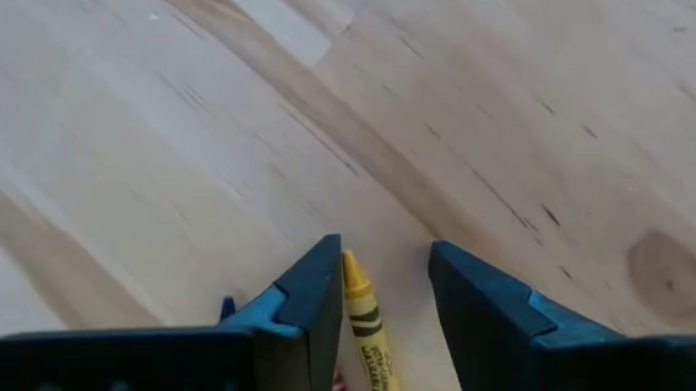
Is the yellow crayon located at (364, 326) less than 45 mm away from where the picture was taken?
No.
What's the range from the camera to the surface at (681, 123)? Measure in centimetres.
8.9
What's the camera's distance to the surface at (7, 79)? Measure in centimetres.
11.9
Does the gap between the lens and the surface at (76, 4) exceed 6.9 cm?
Yes.
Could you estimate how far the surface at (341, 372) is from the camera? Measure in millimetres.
115
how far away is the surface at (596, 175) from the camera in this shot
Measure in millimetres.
94
